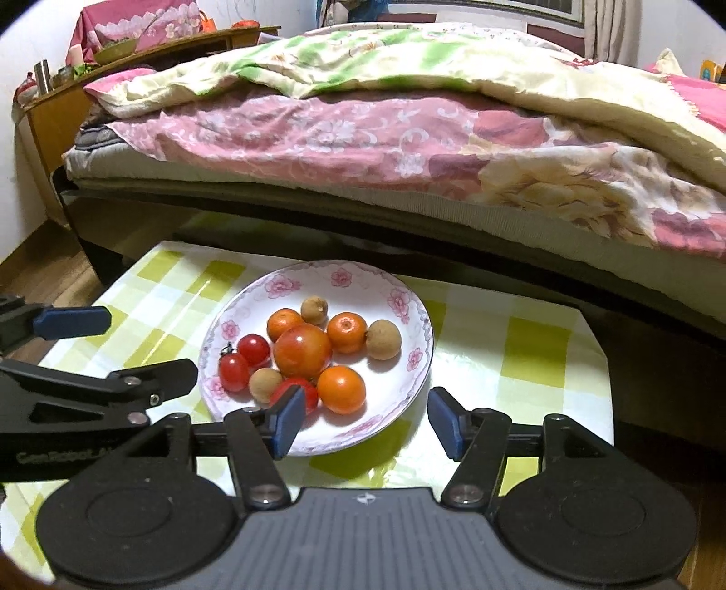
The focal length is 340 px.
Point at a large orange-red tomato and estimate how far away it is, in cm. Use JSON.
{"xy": [302, 350], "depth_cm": 23.2}
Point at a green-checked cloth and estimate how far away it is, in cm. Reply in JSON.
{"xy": [521, 354], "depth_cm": 25.5}
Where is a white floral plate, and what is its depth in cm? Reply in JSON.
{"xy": [399, 290], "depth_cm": 27.8}
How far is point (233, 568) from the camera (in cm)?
3.7
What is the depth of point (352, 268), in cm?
30.3
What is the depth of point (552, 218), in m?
0.21
